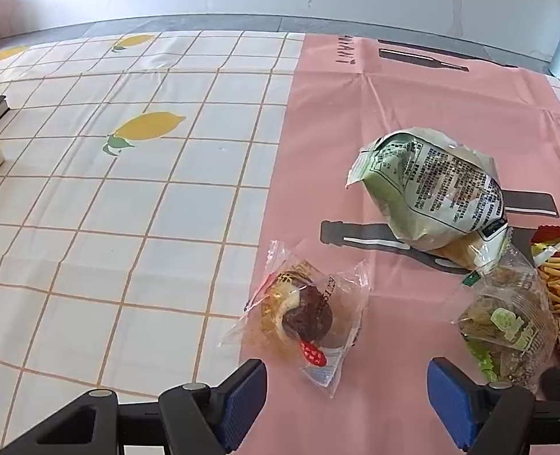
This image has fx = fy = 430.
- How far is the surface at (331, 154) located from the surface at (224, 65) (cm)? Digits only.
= 16.5
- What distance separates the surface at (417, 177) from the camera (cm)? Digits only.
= 22.4
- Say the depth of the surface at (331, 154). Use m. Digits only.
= 0.306
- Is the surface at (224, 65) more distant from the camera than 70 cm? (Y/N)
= N.
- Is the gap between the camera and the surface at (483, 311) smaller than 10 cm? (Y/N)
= N.
